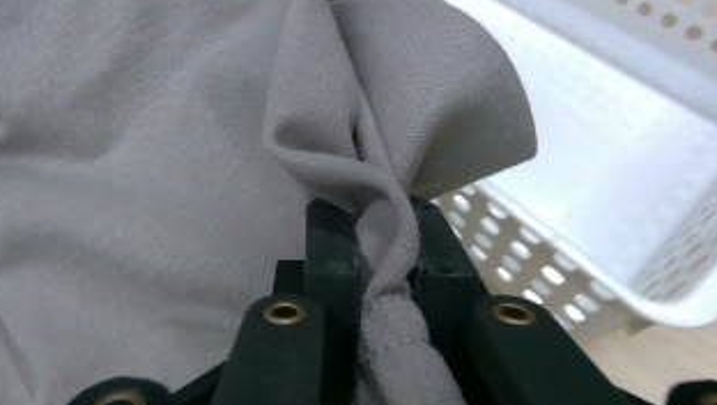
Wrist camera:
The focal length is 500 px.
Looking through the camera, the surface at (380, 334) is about 7.8 centimetres away.
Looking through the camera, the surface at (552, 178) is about 28.0 centimetres away.
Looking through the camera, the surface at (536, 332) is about 7.0 centimetres away.
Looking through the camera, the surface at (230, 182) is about 13.2 centimetres away.
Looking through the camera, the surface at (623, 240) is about 26.2 centimetres away.
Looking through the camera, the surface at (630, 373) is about 23.1 centimetres away.
